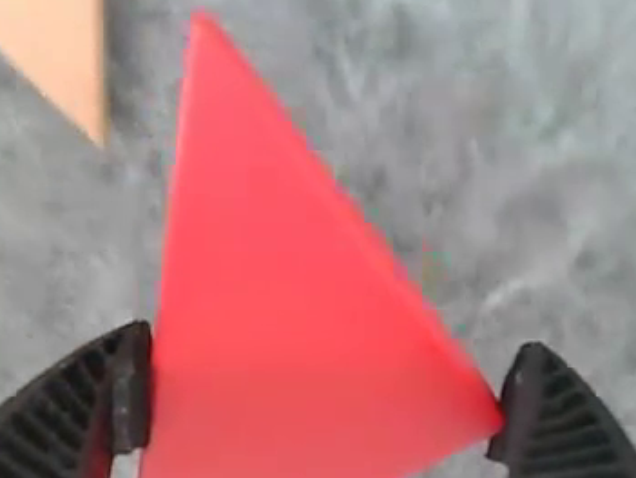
Estimate the distance from the camera to the spot at <104, 183>. Use cm. Leave out the unit.
15.7
Ranking the spot at <513, 35> and the spot at <549, 317> by distance from the camera, which comes out farther?
spot at <549, 317>
Tell me the distance between the camera and the spot at <89, 265>. Use cm. Leave out the unit.
16.4
What is the distance between the camera and the spot at <459, 167> in cm? Leave out the unit.
16.1
